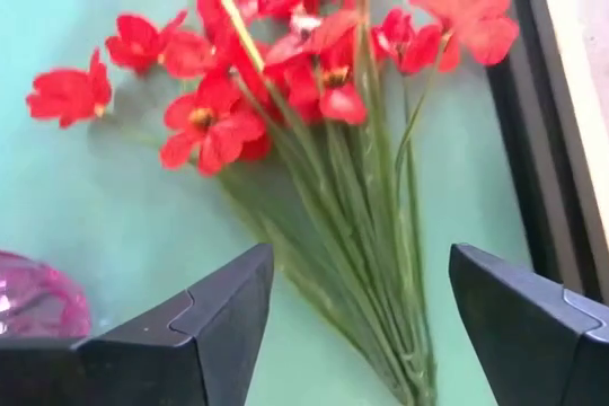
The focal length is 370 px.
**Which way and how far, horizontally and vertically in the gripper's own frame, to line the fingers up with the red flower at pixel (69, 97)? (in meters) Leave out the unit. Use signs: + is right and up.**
-0.106, 0.044

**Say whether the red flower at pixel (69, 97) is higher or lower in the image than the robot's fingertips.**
higher

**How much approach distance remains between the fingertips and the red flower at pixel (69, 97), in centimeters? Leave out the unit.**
3.8

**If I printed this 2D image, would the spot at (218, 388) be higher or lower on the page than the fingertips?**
lower

